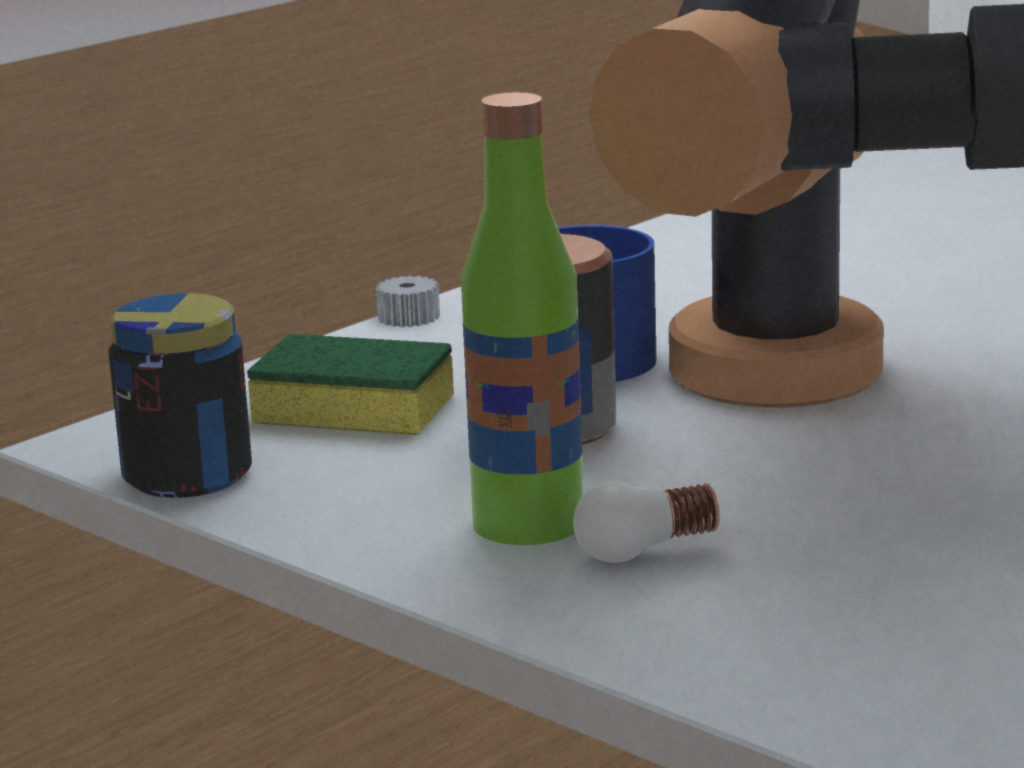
### depth from camera for the jar seen at <179, 395>
Round it.
roughly 1.2m

### depth from camera for the sponge seen at <351, 383>
Round it.
roughly 1.4m

### depth from camera for the surface at <632, 254>
Round it.
roughly 1.5m

### depth from camera for the bottle seen at <520, 342>
Round it.
roughly 1.2m

